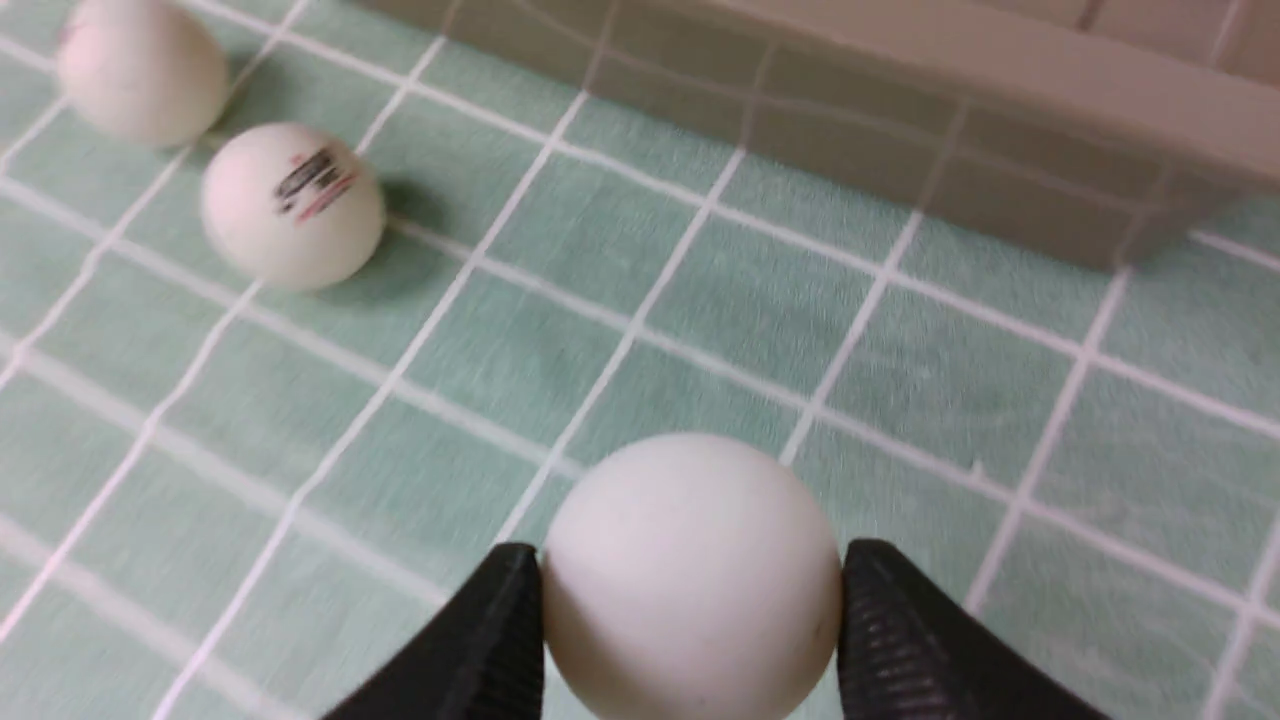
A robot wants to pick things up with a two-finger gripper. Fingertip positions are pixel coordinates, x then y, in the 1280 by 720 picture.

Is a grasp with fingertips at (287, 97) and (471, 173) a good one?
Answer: No

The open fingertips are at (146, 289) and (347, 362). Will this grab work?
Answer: No

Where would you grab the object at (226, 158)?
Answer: [[221, 312], [412, 153]]

